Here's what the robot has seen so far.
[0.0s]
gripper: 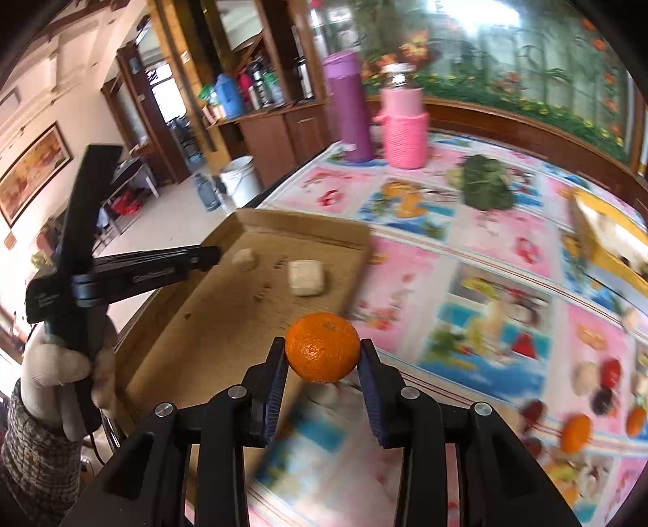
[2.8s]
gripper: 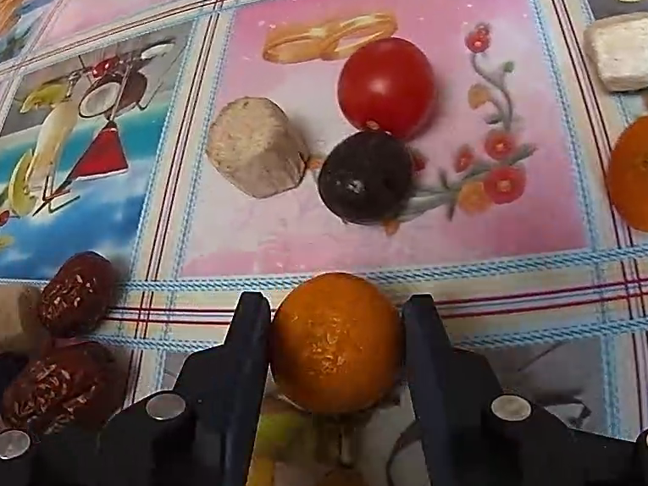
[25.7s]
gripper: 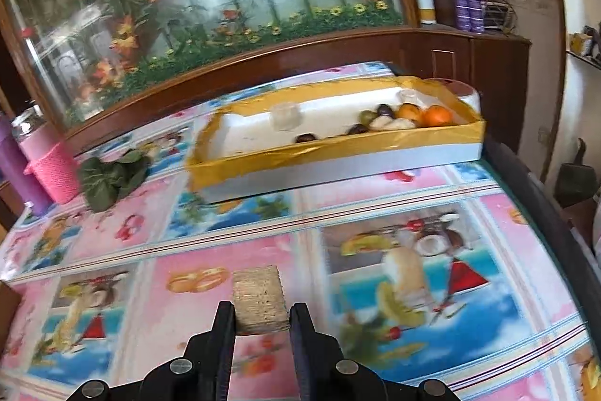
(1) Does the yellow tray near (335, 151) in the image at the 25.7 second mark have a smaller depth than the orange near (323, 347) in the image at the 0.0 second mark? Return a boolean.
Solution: False
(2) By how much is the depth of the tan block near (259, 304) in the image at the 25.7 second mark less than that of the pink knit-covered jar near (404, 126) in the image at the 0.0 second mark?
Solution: 0.206 m.
